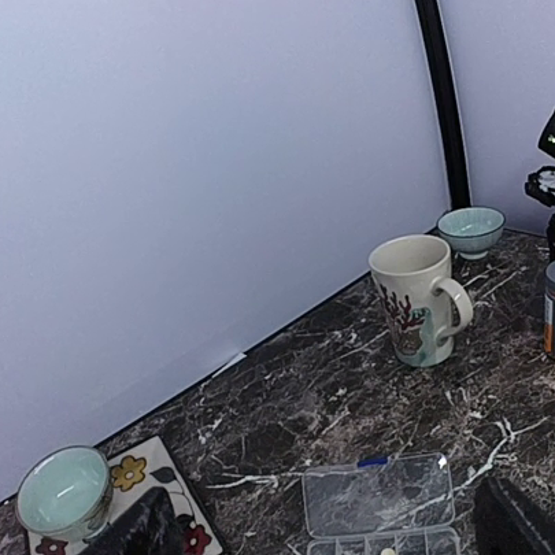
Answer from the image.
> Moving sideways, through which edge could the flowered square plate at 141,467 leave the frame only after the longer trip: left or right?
right
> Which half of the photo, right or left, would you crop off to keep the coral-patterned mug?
left
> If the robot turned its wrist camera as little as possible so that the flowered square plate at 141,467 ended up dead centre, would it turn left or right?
left
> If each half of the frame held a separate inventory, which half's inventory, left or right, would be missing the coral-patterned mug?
left
